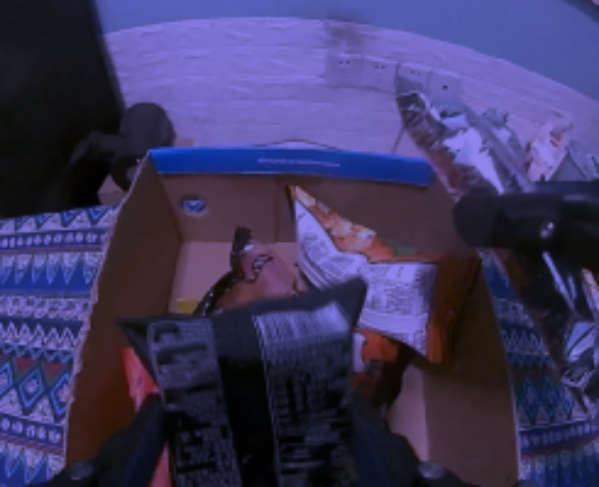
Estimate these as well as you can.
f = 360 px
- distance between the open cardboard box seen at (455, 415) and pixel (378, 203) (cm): 17
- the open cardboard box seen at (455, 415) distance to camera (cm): 20
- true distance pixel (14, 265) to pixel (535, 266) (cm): 44
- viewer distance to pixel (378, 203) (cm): 29
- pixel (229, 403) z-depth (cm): 9
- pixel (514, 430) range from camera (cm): 14
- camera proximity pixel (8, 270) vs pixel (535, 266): pixel (535, 266)
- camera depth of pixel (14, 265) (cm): 30
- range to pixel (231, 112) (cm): 85
